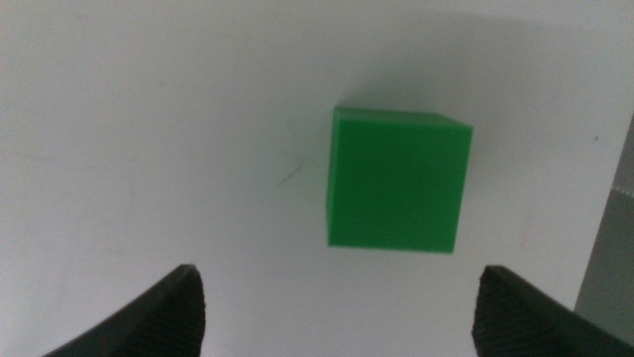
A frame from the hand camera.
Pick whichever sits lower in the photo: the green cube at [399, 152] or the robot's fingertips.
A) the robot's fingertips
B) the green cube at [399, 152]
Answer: A) the robot's fingertips
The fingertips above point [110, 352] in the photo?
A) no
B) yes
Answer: B) yes
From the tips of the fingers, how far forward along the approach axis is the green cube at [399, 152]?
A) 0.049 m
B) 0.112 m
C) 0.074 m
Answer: A) 0.049 m
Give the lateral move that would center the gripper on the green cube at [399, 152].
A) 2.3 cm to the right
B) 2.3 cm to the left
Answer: A) 2.3 cm to the right
